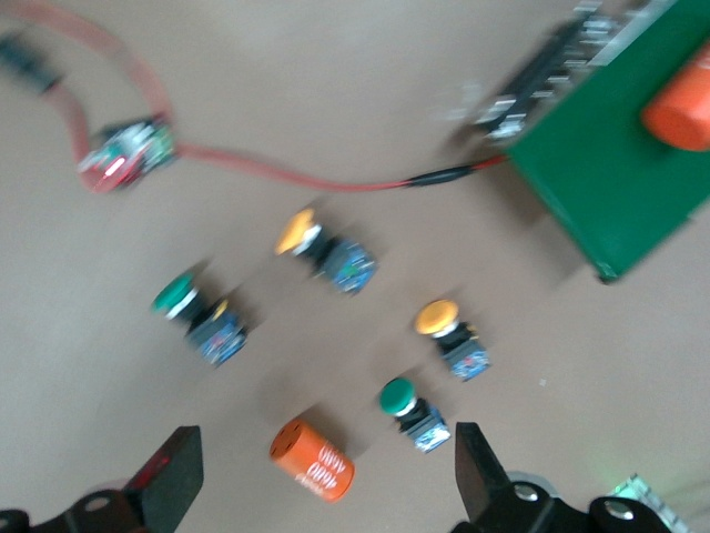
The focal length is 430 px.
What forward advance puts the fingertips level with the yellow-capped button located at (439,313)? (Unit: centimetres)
Around 23.1 cm.
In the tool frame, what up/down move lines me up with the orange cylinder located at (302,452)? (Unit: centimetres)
Down by 13.0 cm.
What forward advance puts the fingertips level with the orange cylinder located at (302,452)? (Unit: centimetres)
Around 23.1 cm.
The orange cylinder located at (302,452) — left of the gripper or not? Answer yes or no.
Yes.
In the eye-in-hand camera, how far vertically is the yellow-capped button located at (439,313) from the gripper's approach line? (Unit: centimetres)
Up by 0.3 cm.
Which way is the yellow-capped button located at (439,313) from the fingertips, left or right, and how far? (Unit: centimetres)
Right by 8.4 cm.
